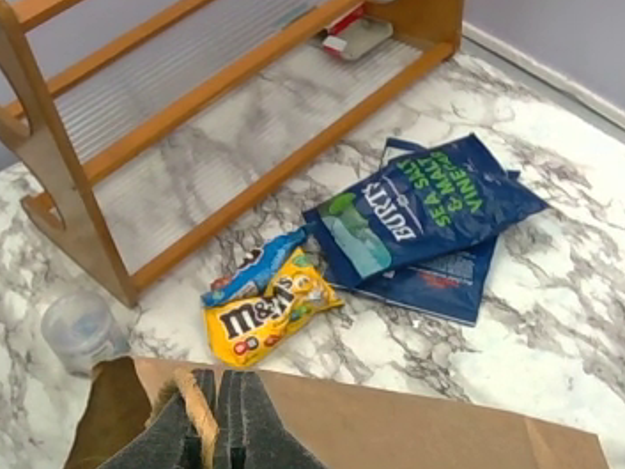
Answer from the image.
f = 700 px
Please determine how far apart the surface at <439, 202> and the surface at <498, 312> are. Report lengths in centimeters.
10.9 cm
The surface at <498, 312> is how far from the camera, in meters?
0.598 m
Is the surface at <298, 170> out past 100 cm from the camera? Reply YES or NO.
NO
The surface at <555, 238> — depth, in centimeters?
65.0 cm
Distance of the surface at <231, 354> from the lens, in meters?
0.569 m
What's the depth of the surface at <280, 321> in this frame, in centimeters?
57.8 cm
